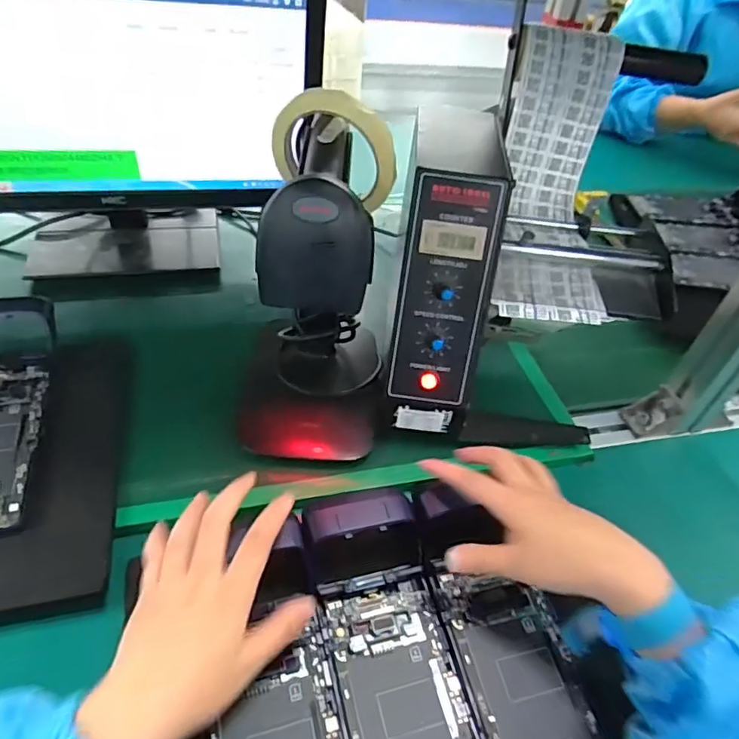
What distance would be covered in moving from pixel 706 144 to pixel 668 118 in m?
0.101

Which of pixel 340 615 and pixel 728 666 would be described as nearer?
pixel 728 666

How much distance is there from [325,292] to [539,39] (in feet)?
0.991

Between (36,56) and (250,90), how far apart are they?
18.7 cm

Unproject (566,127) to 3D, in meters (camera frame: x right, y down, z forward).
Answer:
(0.170, -0.209, 0.466)

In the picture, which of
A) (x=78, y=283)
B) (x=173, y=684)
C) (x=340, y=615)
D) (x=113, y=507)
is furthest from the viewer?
(x=78, y=283)

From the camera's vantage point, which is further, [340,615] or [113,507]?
[113,507]

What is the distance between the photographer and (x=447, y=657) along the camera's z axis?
14.35 inches

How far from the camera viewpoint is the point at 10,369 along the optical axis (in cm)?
47.5

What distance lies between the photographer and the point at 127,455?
45.2cm

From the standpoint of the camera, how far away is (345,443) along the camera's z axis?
0.477 meters

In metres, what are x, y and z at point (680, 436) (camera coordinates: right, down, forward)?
(0.336, 0.072, 0.584)

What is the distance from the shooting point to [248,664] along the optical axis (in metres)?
0.299

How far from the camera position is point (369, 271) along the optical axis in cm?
34.3

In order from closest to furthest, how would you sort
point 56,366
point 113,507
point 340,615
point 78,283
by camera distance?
point 340,615 < point 113,507 < point 56,366 < point 78,283

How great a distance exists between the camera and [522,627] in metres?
0.384

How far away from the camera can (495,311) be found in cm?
43.2

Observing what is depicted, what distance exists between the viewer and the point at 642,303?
44.4 cm

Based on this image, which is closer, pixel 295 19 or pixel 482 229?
pixel 482 229

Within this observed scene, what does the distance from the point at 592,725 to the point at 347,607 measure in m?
0.173

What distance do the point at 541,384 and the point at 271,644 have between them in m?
0.378

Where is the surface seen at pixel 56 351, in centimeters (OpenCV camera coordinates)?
(-28.5, -1.6, 49.2)

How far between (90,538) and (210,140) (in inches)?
15.79
